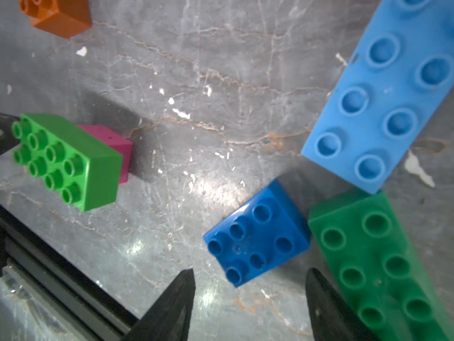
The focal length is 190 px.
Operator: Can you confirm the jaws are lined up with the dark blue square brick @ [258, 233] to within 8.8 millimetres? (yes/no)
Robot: no
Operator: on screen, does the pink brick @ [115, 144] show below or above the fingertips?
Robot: above
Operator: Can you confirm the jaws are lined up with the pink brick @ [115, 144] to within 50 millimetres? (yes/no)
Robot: no
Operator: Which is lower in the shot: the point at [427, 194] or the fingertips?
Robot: the fingertips
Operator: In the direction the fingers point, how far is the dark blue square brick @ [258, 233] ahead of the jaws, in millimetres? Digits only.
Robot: 8
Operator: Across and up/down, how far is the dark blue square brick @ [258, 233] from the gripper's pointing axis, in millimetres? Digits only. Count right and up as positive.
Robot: [4, 21]
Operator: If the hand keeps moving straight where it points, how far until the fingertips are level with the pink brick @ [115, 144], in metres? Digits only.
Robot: 0.058
